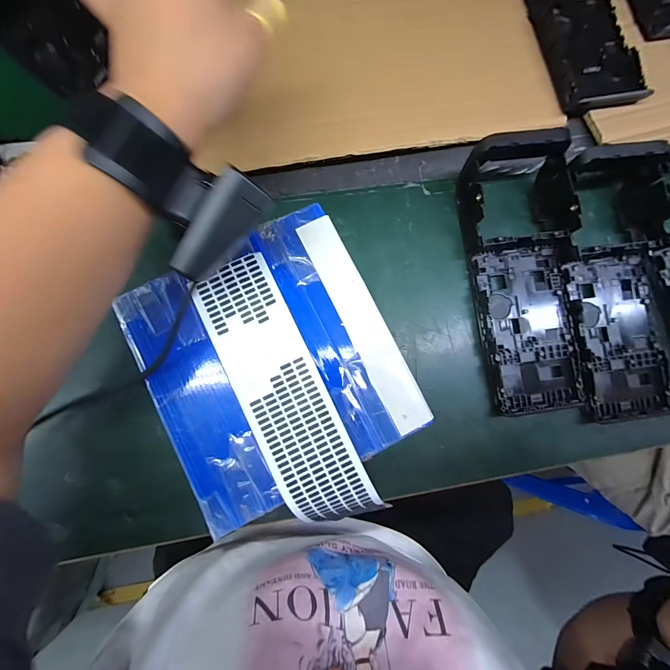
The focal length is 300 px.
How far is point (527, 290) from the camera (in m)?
0.22
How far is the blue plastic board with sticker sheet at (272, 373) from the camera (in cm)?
23.9
